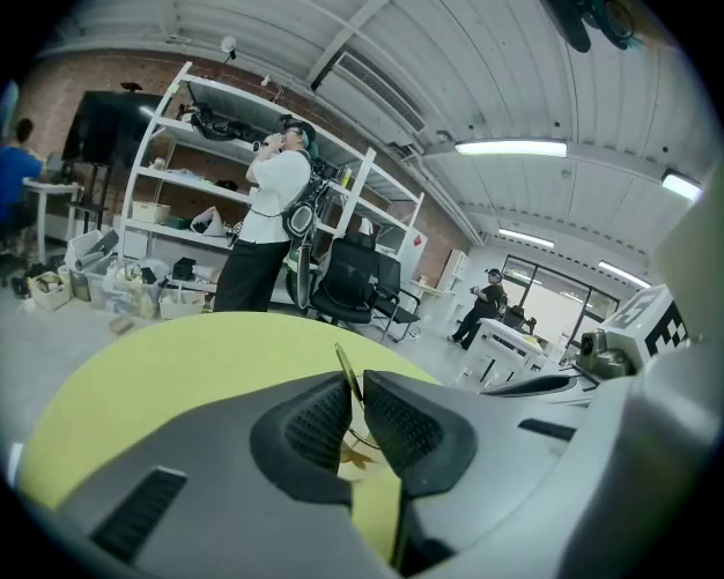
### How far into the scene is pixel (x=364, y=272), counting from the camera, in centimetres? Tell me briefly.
Pixel (x=364, y=272) appears at a camera distance of 194.1 cm.

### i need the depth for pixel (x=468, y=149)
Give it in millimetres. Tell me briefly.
The camera sees pixel (x=468, y=149) at a depth of 1650 mm.

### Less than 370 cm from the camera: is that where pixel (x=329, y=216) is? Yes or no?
yes

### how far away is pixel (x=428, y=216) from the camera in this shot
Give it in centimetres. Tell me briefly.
Looking through the camera, pixel (x=428, y=216) is about 384.3 cm away.

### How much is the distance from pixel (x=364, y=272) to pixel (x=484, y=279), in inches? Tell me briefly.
The distance of pixel (x=364, y=272) from pixel (x=484, y=279) is about 190.2 in.

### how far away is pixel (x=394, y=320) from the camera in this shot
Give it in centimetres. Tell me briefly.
From the viewpoint of this photo, pixel (x=394, y=320) is 192.8 cm away.

